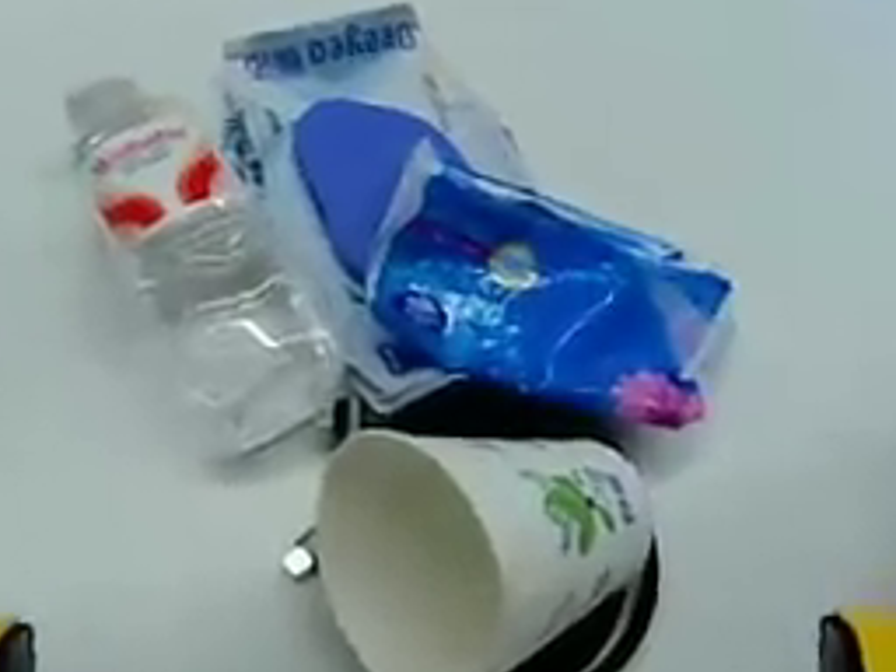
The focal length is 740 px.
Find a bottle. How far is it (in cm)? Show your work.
Location: (253, 355)
Endpoints: (135, 284), (262, 224)
Span in pixels = sqrt((262 - 135)^2 + (284 - 224)^2) = 140 px
Real span: about 4.7 cm
Distance from the camera = focal length * real span / span in pixels = 740 * 4.7 / 140 = 24.8 cm
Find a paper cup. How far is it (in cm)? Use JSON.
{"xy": [463, 547], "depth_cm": 16.4}
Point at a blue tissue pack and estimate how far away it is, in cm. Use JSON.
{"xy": [502, 285], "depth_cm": 27.0}
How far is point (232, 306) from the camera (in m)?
0.23
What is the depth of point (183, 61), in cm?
35.8
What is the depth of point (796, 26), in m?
0.54
